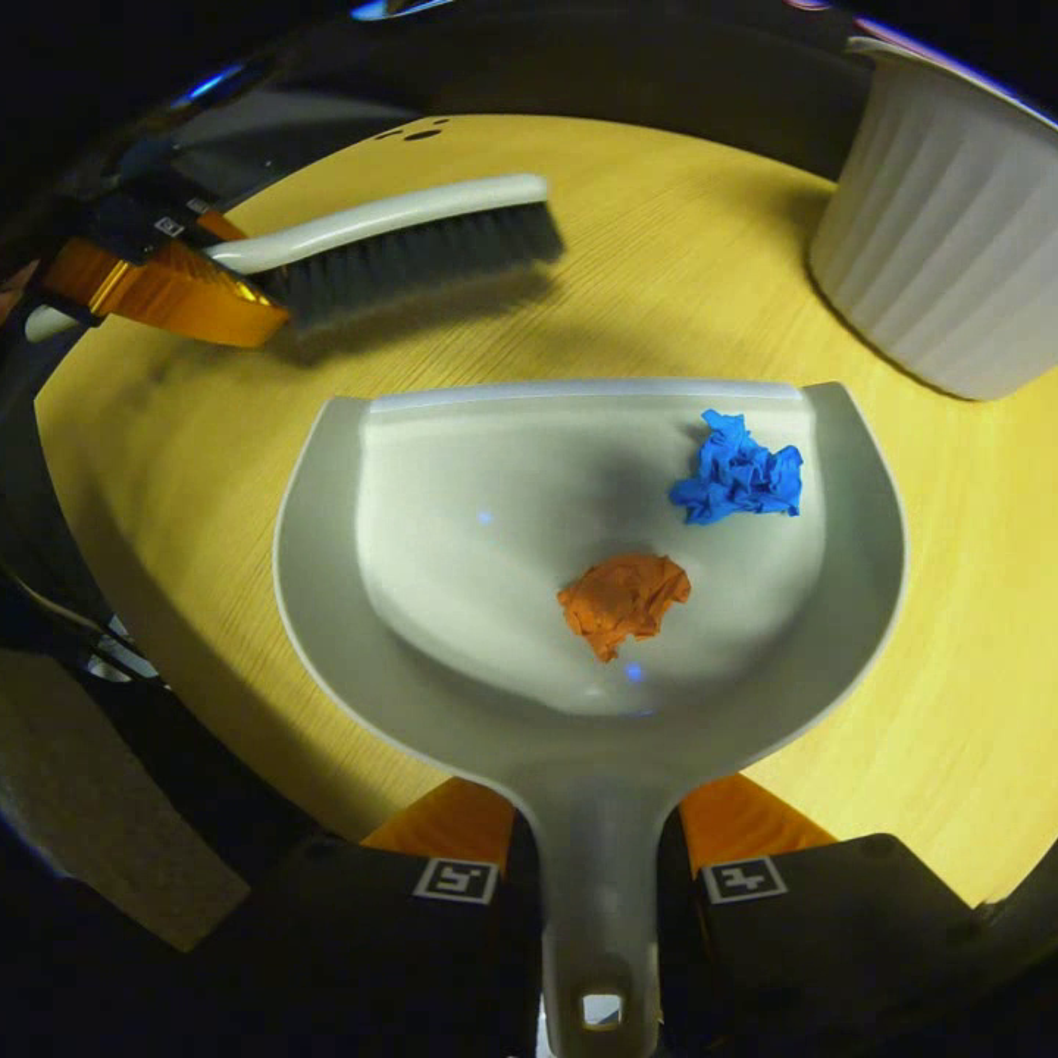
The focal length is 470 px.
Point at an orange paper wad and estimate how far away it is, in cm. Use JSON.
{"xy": [623, 600], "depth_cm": 16.9}
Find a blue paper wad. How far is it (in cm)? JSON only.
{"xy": [738, 470], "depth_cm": 17.1}
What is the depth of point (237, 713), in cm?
17.3
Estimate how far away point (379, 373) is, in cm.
23.4
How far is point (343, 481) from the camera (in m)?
0.172
